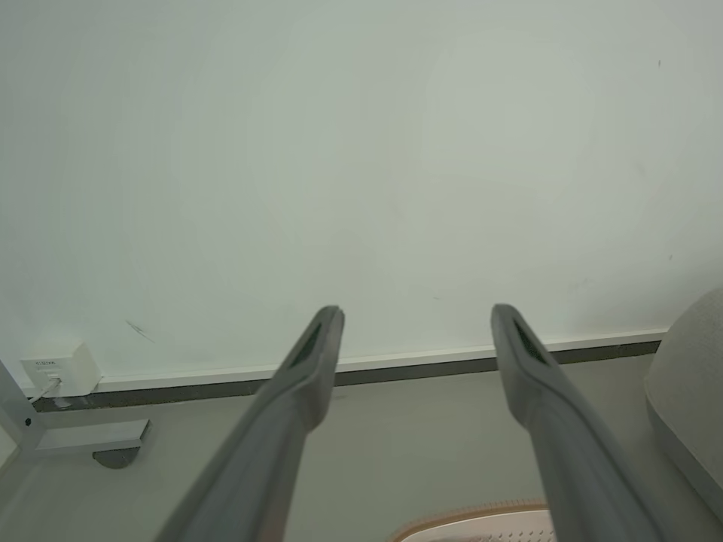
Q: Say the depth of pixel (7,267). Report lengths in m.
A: 0.642 m
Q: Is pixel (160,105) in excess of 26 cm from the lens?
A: Yes
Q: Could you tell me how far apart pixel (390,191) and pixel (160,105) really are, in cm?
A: 33.9 cm
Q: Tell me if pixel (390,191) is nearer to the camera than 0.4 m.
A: No
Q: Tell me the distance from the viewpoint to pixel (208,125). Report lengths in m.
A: 0.550 m
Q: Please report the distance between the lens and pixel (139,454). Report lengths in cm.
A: 67.4 cm
